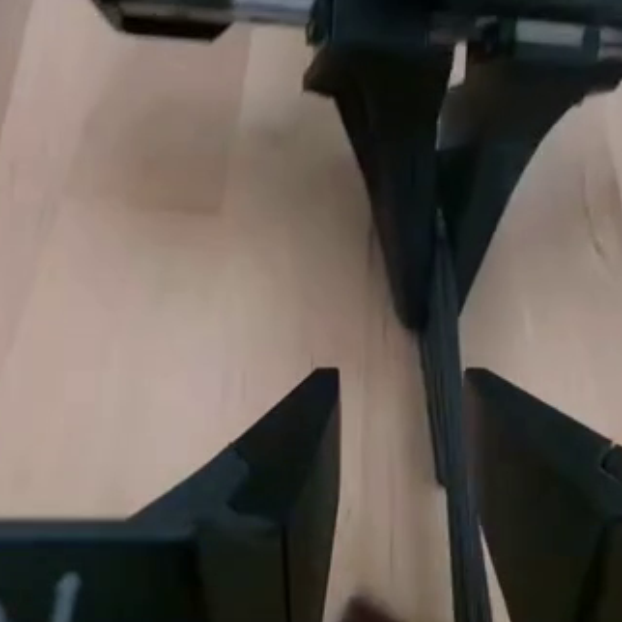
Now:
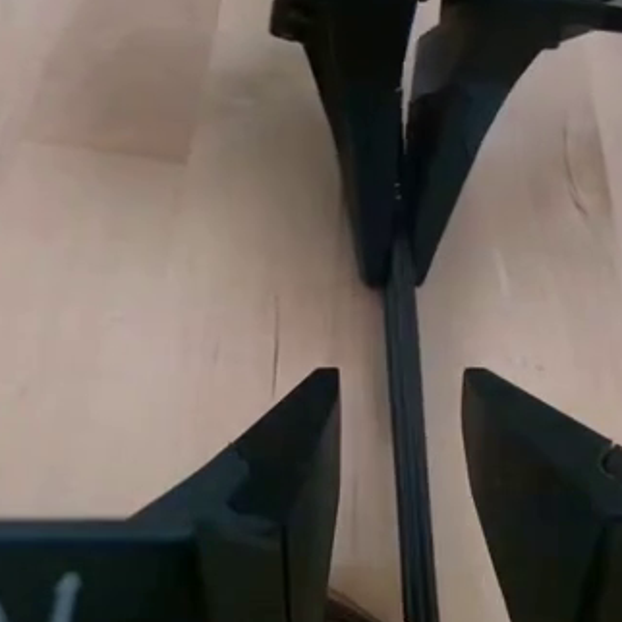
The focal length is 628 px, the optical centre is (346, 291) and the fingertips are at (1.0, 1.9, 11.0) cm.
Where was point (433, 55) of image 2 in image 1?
[462, 108]
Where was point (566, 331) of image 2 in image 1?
[591, 369]
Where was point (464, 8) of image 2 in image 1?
[490, 66]
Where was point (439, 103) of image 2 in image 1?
[471, 151]
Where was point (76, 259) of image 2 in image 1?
[120, 307]
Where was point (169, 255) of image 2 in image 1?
[209, 299]
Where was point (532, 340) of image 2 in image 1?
[559, 379]
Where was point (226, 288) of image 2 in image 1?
[266, 330]
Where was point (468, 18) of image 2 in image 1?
[495, 75]
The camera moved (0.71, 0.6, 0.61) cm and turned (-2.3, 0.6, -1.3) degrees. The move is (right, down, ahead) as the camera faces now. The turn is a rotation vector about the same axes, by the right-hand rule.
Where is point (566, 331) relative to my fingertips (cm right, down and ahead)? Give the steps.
Match in image 1: (591, 369)
Lens distortion: small
Without the rotation = (591, 369) rotated by (2.3, -0.6, 1.3) degrees = (581, 349)
Disparity in y = 349 - 331 = 18 px
Pixels from centre = 349 - 291 = 58 px
Depth = (focal length × move down - pixels from centre × move ahead) / disparity = (628 × 0.6 - 58 × 0.61) / 18 = (376.8 - 35.38) / 18 = 341.42 / 18 = 19.0 cm
Right of the camera = (x - centre x) × depth / focal length = (566 - 346) × 19.0 / 628 = 6.7 cm
Down from the camera = (y - centre y) × depth / focal length = (331 - 291) × 19.0 / 628 = 1.2 cm
Offset = (right, down, depth) - fingertips = (6.7, 1.2, 19.0) - (1.0, 1.9, 11.0) = (5.7, -0.7, 8.0) cm
Between the fingers? no
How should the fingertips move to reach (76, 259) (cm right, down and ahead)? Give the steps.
Match in image 1: (120, 307)
Lens distortion: small
Without the rotation = (120, 307) rotated by (2.3, -0.6, 1.3) degrees = (113, 277)
Disparity in x = 113 - 76 = 37 px
Pixels from centre = 113 - 346 = -233 px
Depth = (focal length × move right - pixels from centre × move ahead) / disparity = (628 × 0.71 - (-233) × 0.61) / 37 = (445.88 - (-142.13)) / 37 = 588.01 / 37 = 15.9 cm
Right of the camera = (x - centre x) × depth / focal length = (76 - 346) × 15.9 / 628 = -6.8 cm
Down from the camera = (y - centre y) × depth / focal length = (259 - 291) × 15.9 / 628 = -0.8 cm
Offset = (right, down, depth) - fingertips = (-6.8, -0.8, 15.9) - (1.0, 1.9, 11.0) = (-7.8, -2.7, 4.9) cm
Between the fingers? no
